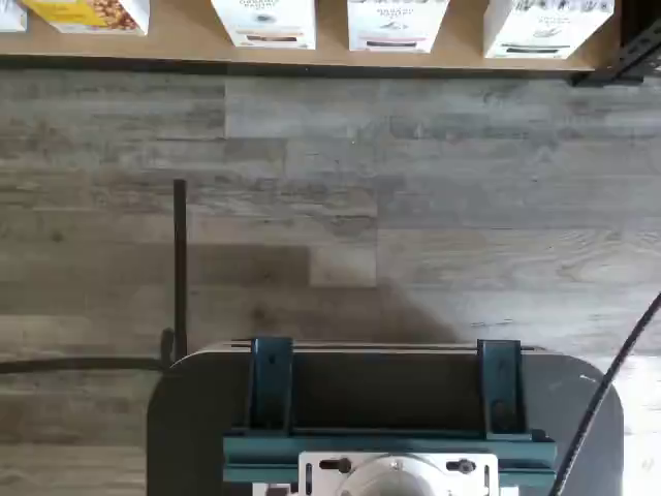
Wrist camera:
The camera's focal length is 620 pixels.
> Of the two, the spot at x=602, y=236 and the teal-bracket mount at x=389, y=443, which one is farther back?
the spot at x=602, y=236
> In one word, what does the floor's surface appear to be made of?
Wood
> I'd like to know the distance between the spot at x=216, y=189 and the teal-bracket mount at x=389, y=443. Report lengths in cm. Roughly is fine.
56 cm
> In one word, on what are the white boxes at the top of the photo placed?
Shelf
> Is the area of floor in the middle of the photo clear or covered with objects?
The area of floor in the middle is clear.
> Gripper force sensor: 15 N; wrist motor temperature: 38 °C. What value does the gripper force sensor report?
15 N
